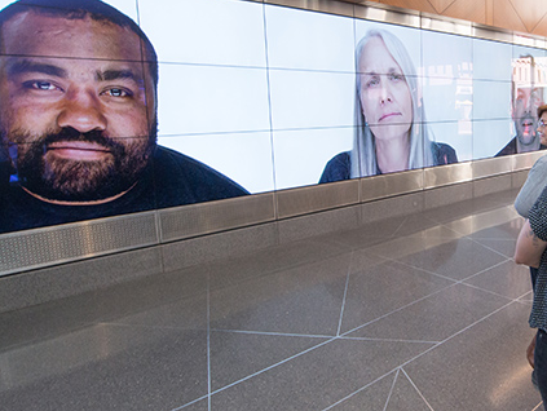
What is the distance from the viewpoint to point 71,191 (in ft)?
14.2

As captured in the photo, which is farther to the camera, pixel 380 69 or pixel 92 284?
pixel 380 69

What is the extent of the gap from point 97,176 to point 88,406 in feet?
7.71

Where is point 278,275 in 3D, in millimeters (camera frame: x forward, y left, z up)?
(4499, -89, -737)

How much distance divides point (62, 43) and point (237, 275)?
9.34 feet

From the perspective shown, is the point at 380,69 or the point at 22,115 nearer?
the point at 22,115

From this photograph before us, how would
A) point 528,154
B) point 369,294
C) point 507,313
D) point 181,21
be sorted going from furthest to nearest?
point 528,154, point 181,21, point 369,294, point 507,313

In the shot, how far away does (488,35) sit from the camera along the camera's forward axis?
7.39 m

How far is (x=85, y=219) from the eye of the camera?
442 cm

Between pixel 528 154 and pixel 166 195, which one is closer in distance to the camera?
pixel 166 195

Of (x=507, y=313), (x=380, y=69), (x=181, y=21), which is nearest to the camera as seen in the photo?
(x=507, y=313)

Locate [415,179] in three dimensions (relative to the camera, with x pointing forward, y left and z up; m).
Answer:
(6.78, -2.47, 0.46)

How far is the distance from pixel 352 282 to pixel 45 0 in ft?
12.9

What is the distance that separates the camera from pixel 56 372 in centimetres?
310

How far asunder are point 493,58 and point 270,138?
5.49 m

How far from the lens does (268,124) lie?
5.34 metres

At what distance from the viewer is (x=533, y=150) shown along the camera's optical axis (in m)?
8.87

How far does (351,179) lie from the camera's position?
611 cm

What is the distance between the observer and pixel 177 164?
15.8ft

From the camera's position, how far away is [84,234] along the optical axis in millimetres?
4411

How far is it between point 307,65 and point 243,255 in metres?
2.69

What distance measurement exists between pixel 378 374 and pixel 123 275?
2.98m

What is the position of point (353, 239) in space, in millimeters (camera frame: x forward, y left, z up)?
(5517, -1115, -452)
